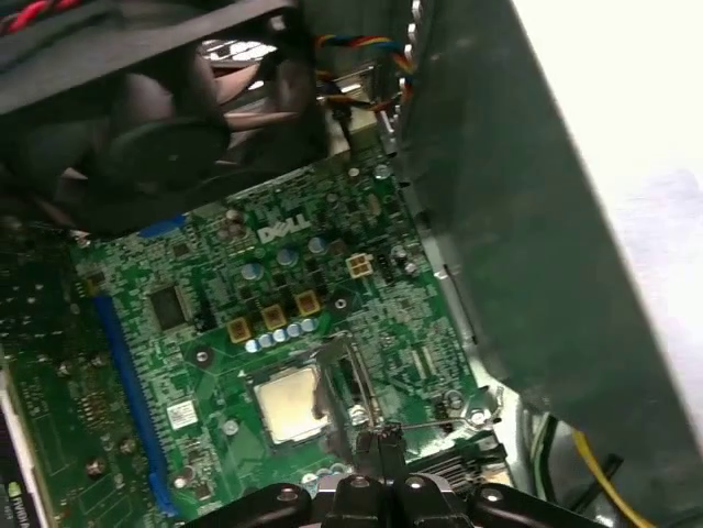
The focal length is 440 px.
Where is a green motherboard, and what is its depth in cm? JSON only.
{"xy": [283, 327], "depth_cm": 21.6}
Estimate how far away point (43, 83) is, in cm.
8.2
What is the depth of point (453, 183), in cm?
16.5
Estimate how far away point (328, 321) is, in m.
0.22
